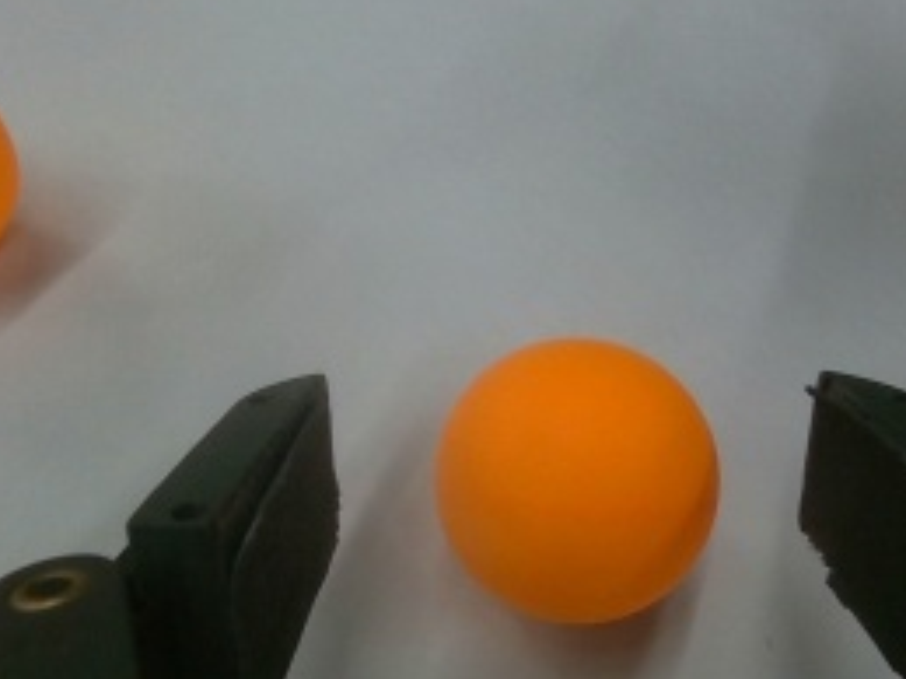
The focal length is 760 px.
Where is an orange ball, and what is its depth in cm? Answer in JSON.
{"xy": [578, 481], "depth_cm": 9.2}
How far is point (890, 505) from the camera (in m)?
0.081
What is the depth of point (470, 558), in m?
0.103
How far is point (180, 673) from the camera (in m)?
0.067
